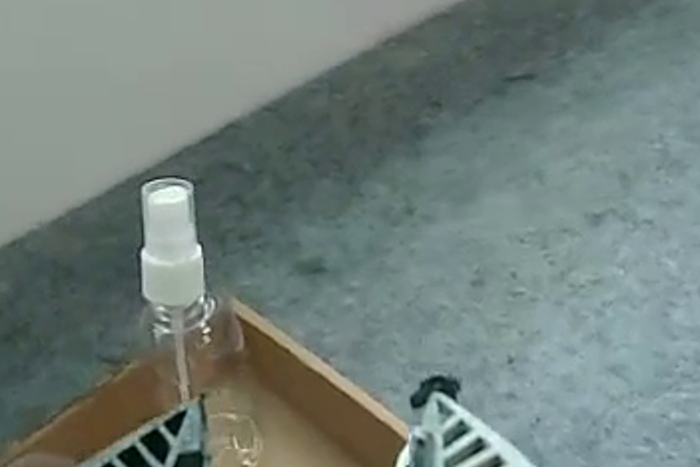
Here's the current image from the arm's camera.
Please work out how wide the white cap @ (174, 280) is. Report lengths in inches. The white cap @ (174, 280) measures 0.7 inches across.
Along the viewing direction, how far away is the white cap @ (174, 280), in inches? The distance between the lens and the white cap @ (174, 280) is 12.5 inches.
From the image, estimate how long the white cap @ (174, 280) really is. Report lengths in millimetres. At its longest, the white cap @ (174, 280) measures roughly 46 millimetres.
